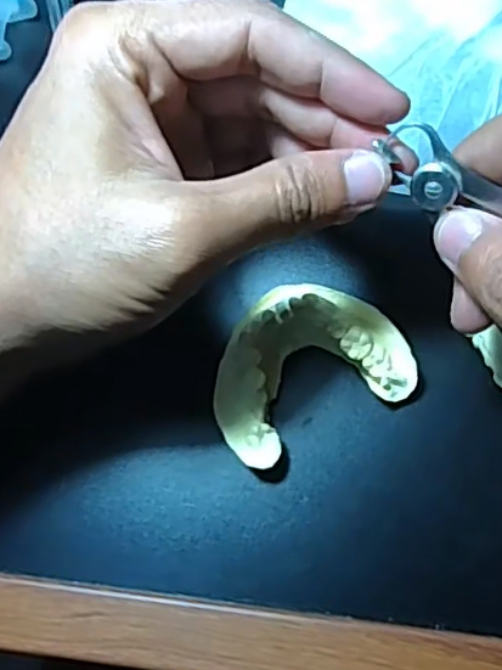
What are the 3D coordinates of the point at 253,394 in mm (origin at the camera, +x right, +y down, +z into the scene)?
(1, 21, 253)

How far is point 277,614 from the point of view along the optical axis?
9.87 inches

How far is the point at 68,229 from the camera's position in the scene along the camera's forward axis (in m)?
0.184

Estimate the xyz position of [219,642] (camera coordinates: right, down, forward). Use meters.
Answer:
(-0.010, 0.105, 0.250)

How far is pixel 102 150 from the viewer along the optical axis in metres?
0.187

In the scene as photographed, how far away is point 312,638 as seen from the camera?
24.8cm

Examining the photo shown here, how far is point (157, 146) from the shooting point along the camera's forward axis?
19.7 centimetres

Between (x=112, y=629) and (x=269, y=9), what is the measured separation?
205 mm

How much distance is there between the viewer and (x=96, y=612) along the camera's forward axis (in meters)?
0.257

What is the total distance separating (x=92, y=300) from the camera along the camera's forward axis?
0.621ft

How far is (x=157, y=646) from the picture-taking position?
252 millimetres

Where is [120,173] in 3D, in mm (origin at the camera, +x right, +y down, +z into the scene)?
(-33, -41, 187)

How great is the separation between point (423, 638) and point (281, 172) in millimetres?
163

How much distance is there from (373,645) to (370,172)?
15.8cm

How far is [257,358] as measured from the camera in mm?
251
